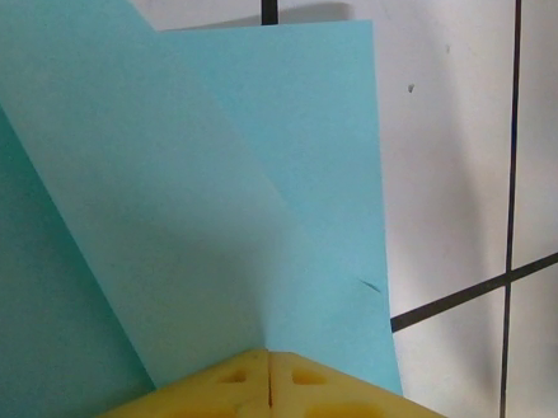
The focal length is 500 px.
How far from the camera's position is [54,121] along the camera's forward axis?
0.218 feet

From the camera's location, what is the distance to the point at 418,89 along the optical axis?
0.12 meters

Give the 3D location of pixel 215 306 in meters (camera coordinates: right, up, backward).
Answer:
(-0.011, -0.017, -0.087)

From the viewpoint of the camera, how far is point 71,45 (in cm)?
6.7

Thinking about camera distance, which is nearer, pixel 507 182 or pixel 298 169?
pixel 298 169

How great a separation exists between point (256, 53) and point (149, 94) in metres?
0.02

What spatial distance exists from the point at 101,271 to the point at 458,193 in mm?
101

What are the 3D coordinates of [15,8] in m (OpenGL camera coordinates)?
(-0.034, 0.026, -0.062)

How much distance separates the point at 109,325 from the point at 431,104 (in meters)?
0.09

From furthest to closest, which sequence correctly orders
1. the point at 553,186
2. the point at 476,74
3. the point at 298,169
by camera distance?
the point at 553,186
the point at 476,74
the point at 298,169

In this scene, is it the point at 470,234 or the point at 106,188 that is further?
the point at 470,234

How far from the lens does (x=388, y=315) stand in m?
0.12

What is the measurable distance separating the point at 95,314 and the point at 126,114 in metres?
0.03

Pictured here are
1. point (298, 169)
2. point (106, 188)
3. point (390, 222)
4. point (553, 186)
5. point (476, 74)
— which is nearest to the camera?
point (106, 188)

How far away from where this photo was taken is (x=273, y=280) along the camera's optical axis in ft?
0.31

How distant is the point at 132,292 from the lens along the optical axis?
7.6 cm

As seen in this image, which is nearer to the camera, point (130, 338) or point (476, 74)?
point (130, 338)

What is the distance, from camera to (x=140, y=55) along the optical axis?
0.07 meters

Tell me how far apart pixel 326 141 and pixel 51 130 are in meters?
0.05

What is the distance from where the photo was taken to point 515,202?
0.16 m

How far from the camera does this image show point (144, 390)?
8.0 centimetres

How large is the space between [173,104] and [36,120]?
21 mm

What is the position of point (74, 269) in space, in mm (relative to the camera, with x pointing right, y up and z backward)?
(-29, -9, -71)
